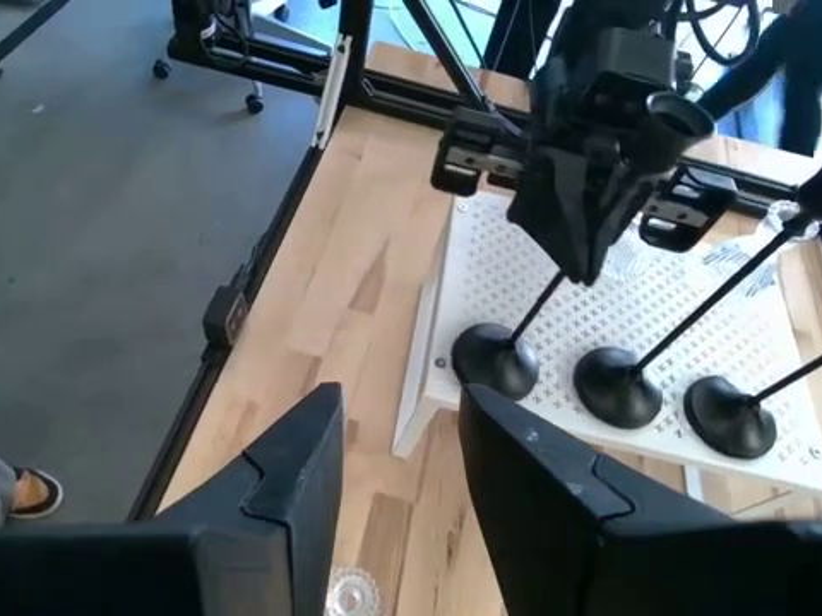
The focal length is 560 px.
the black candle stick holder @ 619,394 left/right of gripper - Right
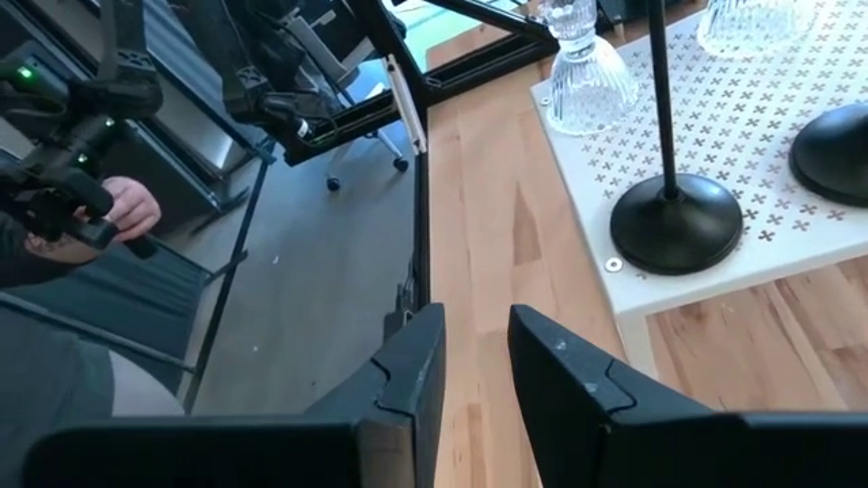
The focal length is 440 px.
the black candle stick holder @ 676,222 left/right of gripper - Right
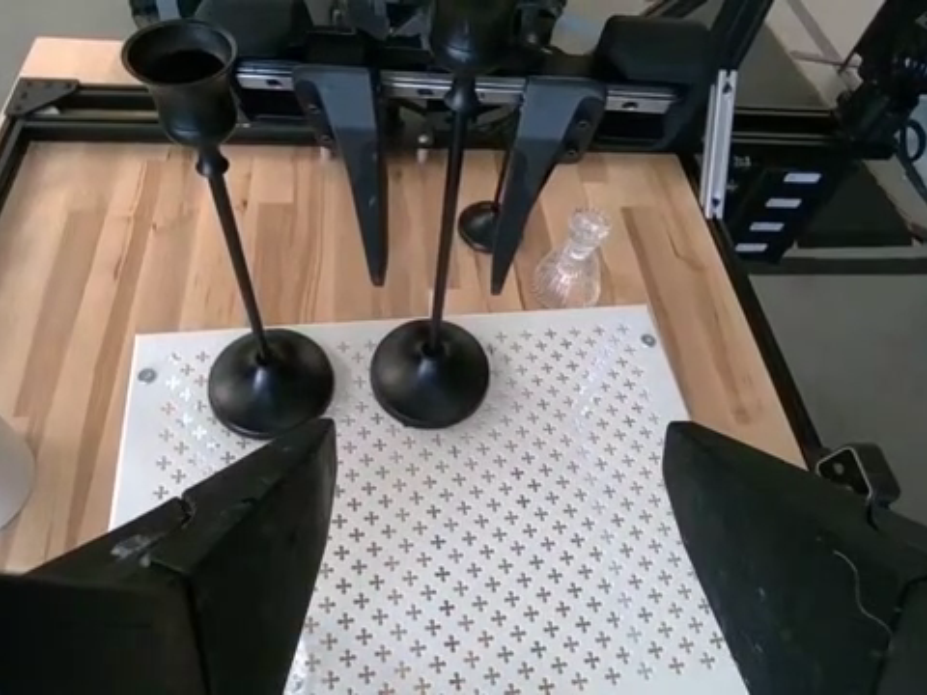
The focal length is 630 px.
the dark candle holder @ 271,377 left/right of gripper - Left
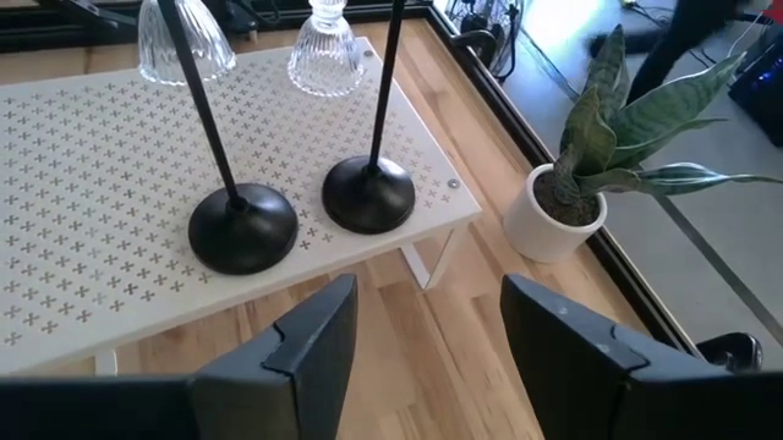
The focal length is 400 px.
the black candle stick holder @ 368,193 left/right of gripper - Left
